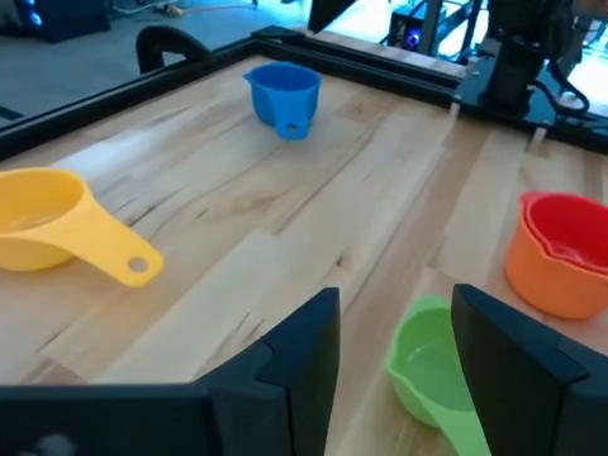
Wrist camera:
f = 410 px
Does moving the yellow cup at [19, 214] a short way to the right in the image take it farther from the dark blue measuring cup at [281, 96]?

no

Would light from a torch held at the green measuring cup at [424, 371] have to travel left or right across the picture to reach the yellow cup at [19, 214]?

left

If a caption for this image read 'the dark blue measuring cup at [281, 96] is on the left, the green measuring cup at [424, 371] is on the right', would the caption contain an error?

no

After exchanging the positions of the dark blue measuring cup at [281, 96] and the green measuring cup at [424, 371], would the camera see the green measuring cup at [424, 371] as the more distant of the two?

yes

